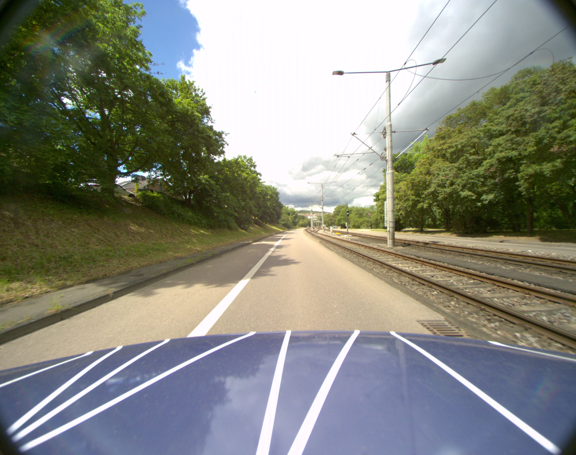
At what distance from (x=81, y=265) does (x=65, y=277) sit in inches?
39.8

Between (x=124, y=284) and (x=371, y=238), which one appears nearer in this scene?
(x=124, y=284)

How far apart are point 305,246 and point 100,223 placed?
42.2ft

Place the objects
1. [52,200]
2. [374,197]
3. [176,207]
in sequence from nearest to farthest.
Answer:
1. [52,200]
2. [176,207]
3. [374,197]

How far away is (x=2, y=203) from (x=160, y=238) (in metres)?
5.91

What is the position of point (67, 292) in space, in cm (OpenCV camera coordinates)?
(-574, 162, 524)

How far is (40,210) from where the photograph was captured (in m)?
9.05

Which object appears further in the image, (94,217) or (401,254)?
(94,217)

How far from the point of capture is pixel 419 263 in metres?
7.64

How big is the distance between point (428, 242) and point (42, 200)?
23.1 metres

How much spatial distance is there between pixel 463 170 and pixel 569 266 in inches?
628

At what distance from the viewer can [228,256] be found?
483 inches

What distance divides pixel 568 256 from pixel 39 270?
1911 cm

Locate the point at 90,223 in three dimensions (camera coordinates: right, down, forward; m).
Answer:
(-9.93, -0.30, 10.10)

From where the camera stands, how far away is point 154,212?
17232 mm

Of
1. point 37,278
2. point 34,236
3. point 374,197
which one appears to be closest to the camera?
point 37,278

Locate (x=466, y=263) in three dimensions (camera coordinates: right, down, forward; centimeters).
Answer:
(666, 128, 760)

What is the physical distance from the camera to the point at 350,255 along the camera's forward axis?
11267 millimetres

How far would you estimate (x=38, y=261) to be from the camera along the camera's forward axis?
20.1 ft

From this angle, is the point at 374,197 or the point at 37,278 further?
the point at 374,197

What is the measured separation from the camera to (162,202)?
1913cm

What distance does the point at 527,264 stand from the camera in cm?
752

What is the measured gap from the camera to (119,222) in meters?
11.9
